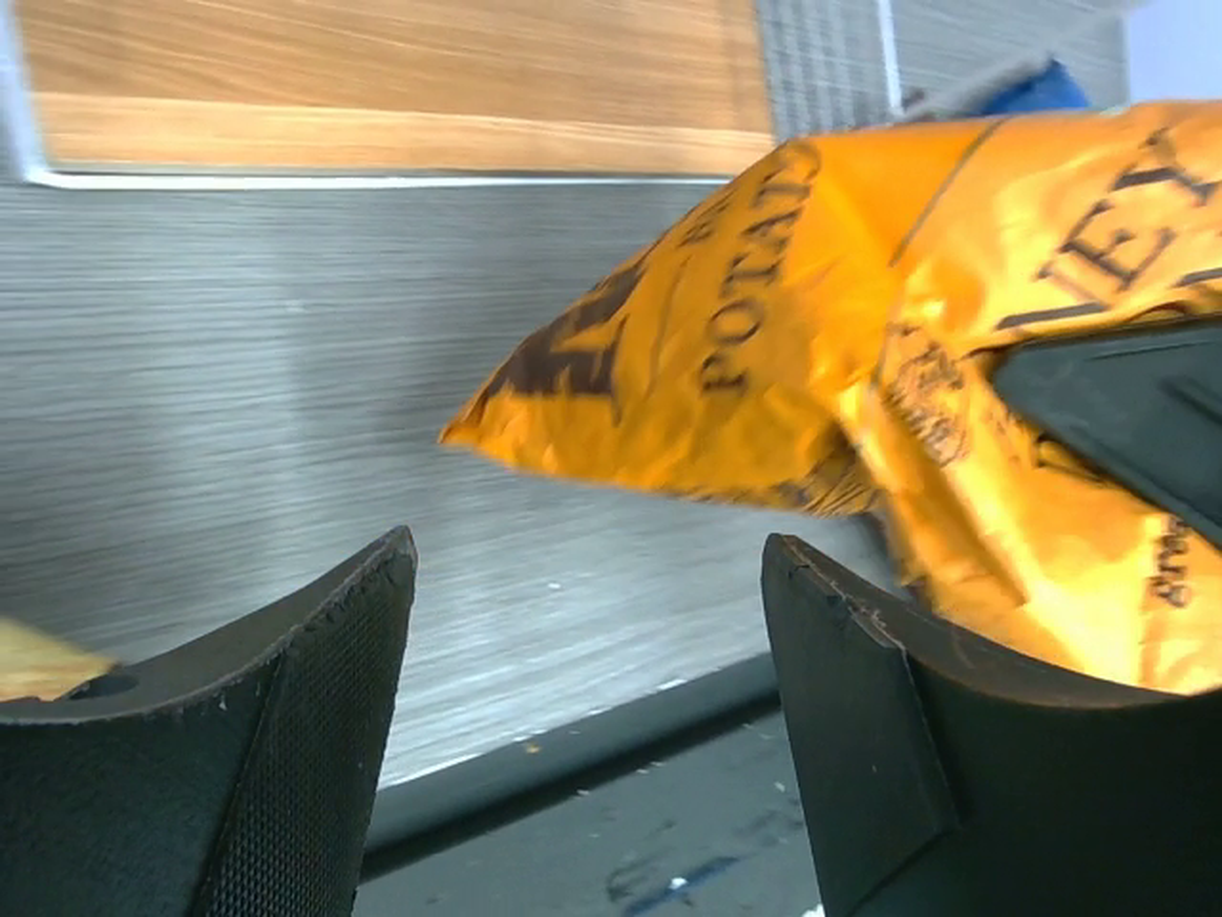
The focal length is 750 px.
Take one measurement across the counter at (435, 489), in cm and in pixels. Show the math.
Real size ≈ 21.9 cm
Edge pixels: (413, 774), (458, 192)
Apparent size = √((458 - 413)² + (774 - 192)²) = 584 px
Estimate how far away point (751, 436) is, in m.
0.163
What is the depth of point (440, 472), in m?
0.281
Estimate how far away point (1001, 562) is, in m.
0.147
